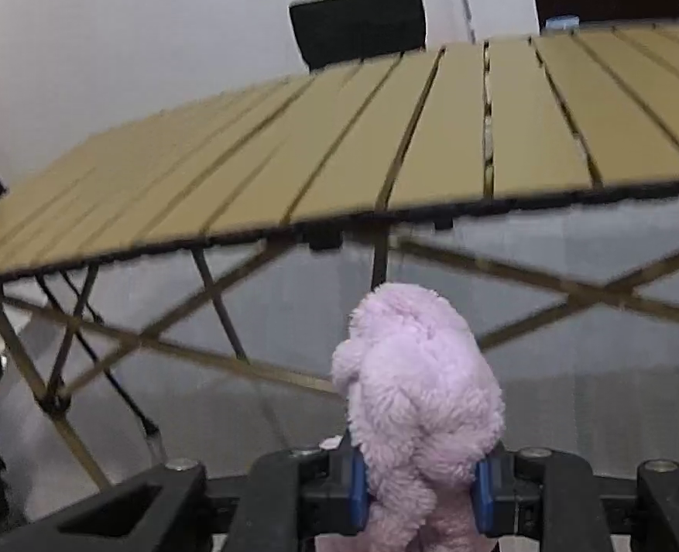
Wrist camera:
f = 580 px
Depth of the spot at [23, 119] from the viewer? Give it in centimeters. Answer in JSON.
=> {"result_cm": 238.1}
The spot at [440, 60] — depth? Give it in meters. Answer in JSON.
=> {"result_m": 0.671}
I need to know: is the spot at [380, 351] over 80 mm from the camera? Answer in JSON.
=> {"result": true}
